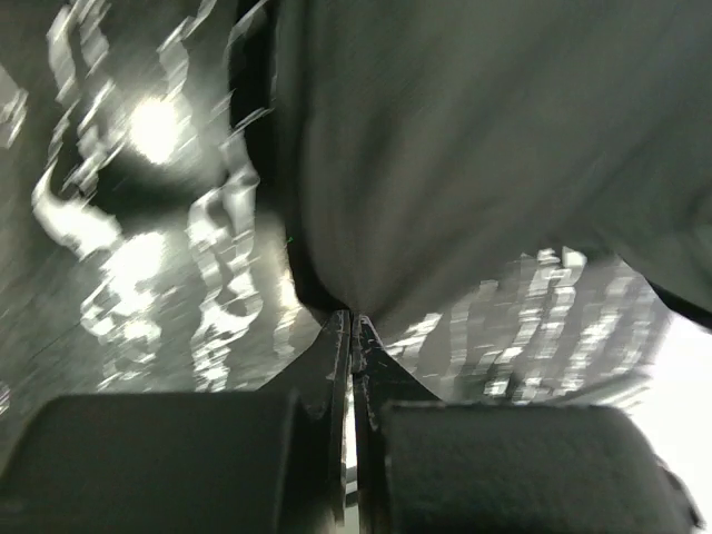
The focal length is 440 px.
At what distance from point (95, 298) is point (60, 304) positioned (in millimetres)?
12

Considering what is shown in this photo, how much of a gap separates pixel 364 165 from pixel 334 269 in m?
0.047

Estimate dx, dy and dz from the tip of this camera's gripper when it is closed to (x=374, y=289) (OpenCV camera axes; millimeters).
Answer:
(10, -11, 50)

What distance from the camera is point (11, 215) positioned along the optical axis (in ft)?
0.479

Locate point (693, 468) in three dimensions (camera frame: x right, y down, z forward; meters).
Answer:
(0.569, 0.335, 0.727)

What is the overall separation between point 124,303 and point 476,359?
0.285 metres

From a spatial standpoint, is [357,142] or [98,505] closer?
[98,505]

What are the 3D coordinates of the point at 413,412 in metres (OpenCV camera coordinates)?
(0.004, 0.011, 0.034)

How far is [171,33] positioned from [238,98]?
32 millimetres

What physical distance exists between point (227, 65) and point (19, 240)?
9.8 centimetres

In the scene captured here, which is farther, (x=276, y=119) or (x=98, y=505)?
(x=276, y=119)

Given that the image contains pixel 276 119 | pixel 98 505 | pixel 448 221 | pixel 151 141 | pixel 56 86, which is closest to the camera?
pixel 98 505

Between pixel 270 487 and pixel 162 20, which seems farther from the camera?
pixel 162 20

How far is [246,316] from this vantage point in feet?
0.707

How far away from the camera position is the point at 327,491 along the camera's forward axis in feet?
0.199

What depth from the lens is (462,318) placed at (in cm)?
33.3

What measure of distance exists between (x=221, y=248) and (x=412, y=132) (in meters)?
0.098

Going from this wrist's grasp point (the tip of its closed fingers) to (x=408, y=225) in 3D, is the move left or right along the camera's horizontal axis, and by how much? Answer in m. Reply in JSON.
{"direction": "right", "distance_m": 0.026}

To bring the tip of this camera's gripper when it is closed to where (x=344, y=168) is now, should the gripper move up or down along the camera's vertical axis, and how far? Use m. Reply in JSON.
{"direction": "up", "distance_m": 0.062}

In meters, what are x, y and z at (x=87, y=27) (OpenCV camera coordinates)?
(-0.087, -0.079, 0.139)

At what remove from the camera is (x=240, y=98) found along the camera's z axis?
174 millimetres

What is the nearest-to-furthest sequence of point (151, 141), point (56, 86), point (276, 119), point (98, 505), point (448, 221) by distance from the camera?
point (98, 505)
point (56, 86)
point (151, 141)
point (276, 119)
point (448, 221)

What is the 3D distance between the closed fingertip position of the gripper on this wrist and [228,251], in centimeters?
7.9

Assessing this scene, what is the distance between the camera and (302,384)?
87mm

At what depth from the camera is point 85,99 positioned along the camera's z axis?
0.477 ft

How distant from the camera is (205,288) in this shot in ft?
0.646

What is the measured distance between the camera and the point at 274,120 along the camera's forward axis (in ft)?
0.607
